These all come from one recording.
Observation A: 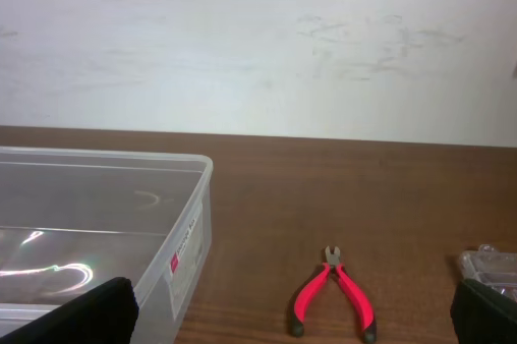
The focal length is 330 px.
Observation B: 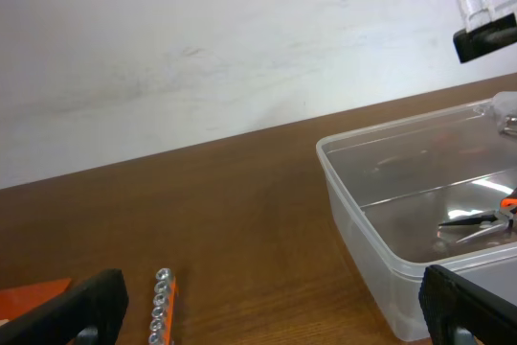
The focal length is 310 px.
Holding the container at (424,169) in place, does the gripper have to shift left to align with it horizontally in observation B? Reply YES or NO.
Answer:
NO
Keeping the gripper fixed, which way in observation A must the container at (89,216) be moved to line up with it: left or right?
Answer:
Right
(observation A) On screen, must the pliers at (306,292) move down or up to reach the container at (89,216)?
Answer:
Up
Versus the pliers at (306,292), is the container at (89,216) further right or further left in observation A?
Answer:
Left
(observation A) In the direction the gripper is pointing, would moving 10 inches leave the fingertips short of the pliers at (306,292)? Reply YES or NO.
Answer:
NO
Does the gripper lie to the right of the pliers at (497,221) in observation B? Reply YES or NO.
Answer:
NO
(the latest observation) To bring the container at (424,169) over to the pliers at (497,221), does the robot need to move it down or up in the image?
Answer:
Down
